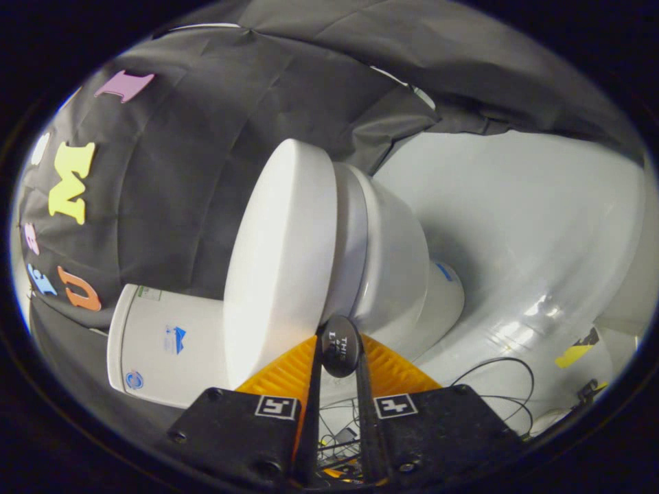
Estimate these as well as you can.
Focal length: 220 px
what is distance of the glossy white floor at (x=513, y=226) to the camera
About 39.6 centimeters.

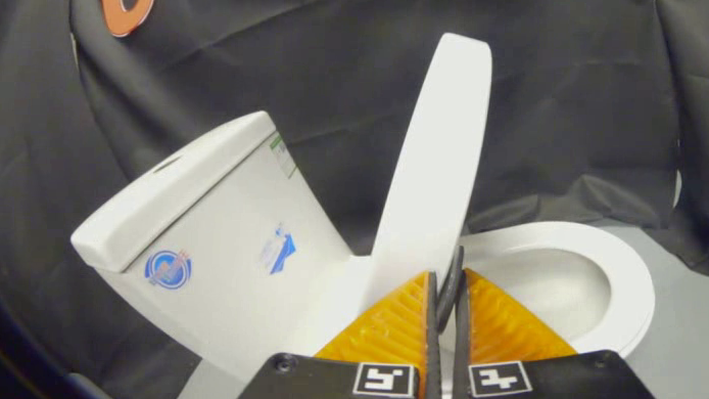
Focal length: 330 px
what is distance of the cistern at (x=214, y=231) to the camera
About 34.3 centimeters.

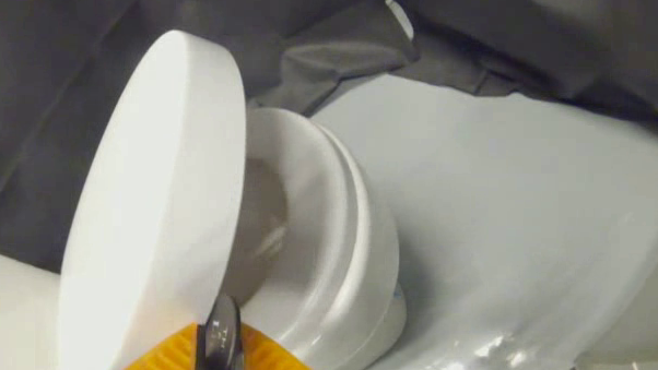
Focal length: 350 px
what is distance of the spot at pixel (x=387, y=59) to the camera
About 99.9 centimeters.

